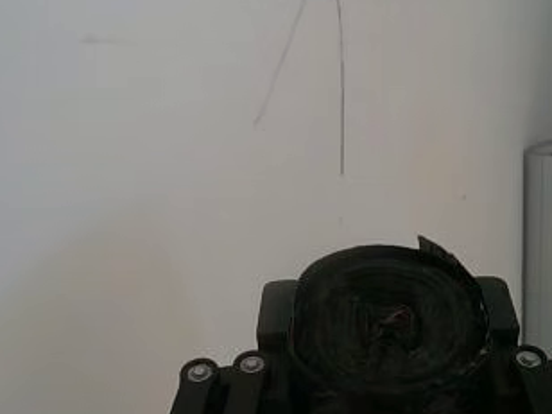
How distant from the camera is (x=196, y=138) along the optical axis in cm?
25.5

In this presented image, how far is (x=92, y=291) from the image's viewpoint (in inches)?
8.74

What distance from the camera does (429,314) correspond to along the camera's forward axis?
0.515 ft

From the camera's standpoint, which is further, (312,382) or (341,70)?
(341,70)

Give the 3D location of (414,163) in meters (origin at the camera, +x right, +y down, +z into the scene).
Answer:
(0.090, -0.028, 0.449)

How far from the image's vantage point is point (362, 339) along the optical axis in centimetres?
15.5

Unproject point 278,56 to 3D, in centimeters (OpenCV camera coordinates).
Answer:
(0.2, -6.1, 29.3)

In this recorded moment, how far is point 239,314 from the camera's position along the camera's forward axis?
29.1 cm

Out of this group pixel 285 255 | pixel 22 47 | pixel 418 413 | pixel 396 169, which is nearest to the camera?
pixel 418 413

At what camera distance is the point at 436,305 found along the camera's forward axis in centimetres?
15.8

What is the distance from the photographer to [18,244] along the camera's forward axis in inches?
7.75

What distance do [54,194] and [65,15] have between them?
49mm

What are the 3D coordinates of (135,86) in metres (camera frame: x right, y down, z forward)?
(-0.042, -0.037, 0.225)

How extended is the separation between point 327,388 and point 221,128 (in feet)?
0.458

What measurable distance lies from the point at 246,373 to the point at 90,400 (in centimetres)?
9.2

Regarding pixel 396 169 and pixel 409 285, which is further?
pixel 396 169

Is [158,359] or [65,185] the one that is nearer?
[65,185]

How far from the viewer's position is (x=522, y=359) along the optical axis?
14.9 cm

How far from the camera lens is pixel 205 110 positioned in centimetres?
25.7

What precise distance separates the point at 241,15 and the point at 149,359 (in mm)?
129

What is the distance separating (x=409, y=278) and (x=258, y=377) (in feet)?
0.136

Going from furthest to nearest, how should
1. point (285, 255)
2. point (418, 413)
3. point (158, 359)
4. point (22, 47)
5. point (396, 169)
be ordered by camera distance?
point (396, 169) → point (285, 255) → point (158, 359) → point (22, 47) → point (418, 413)

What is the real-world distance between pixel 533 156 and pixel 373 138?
0.395 meters
